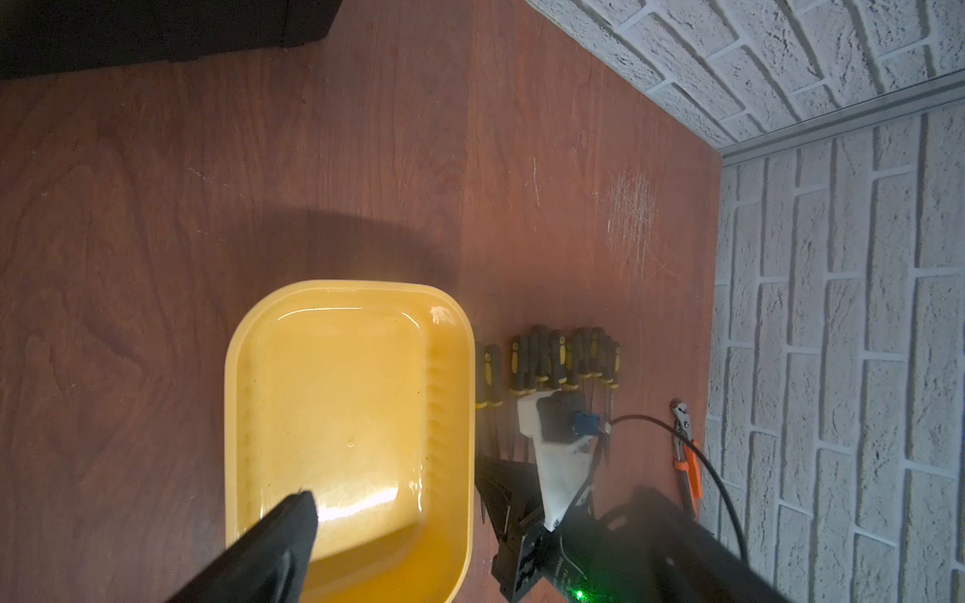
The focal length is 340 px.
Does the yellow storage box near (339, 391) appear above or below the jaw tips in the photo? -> In the photo, the yellow storage box near (339, 391) is above the jaw tips.
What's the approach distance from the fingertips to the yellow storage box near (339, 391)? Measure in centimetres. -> Along the gripper's pointing direction, the yellow storage box near (339, 391) lies ahead of the fingertips by 15.6 cm.
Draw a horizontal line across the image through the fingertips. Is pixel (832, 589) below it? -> Yes.
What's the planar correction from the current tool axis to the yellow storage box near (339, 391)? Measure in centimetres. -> Aligning the claw with the yellow storage box near (339, 391) in the end effector's frame takes 11.2 cm to the left and 9.3 cm down.
